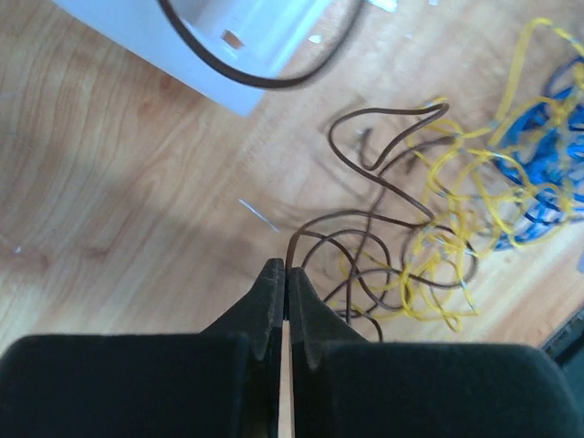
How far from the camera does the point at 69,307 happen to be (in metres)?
0.159

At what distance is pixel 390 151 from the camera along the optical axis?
16.9cm

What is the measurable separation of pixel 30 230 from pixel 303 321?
11.5cm

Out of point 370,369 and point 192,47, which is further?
point 192,47

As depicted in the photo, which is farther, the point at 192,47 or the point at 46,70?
the point at 46,70

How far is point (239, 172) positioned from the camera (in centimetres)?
15.6

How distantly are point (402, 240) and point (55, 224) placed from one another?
14.9 centimetres

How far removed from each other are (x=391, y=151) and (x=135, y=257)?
0.115 metres

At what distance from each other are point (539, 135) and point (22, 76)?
0.667 ft

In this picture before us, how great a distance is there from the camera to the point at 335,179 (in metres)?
0.168

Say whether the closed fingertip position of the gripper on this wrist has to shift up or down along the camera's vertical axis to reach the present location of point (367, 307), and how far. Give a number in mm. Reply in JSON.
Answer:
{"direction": "down", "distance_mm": 26}

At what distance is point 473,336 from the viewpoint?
0.233 m

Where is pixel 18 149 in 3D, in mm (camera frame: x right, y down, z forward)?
(-93, -24, 132)

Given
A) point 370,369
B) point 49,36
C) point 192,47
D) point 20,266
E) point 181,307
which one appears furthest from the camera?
point 181,307

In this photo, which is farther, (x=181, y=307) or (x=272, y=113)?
(x=181, y=307)

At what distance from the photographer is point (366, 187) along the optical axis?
0.173 meters

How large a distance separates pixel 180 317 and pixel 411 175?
12.1 cm

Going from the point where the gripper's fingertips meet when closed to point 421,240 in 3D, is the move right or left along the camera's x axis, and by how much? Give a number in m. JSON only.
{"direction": "right", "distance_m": 0.065}

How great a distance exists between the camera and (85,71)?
128 mm

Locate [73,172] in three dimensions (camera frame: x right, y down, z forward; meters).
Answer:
(-0.078, -0.016, 0.139)

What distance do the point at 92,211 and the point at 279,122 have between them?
3.07 inches

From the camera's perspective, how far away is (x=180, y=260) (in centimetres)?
16.4

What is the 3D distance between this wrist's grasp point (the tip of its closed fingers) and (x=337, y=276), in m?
0.047

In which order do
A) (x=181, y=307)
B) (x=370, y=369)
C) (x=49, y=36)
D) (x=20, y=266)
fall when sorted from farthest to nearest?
(x=181, y=307) → (x=20, y=266) → (x=49, y=36) → (x=370, y=369)

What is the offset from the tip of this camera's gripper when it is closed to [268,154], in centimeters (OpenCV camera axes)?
(-0.7, -4.5, 0.6)

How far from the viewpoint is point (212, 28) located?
89 millimetres

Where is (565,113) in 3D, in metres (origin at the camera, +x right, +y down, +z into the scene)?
(0.120, -0.046, 0.173)
